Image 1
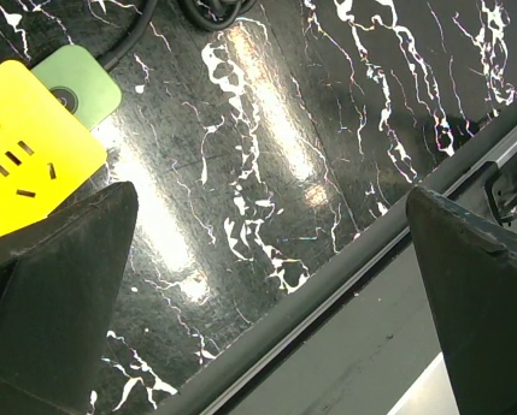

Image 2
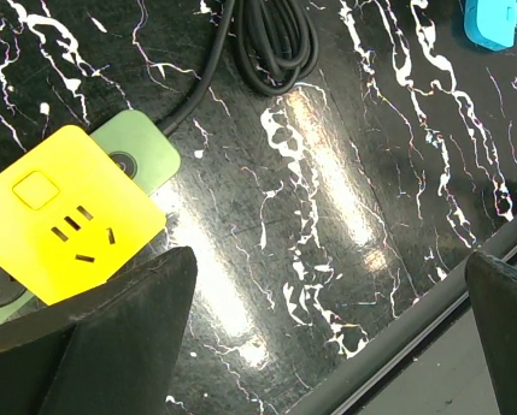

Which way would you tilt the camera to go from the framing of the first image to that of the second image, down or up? Up
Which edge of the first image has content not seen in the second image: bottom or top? Bottom
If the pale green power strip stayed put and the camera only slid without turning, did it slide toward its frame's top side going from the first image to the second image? Yes
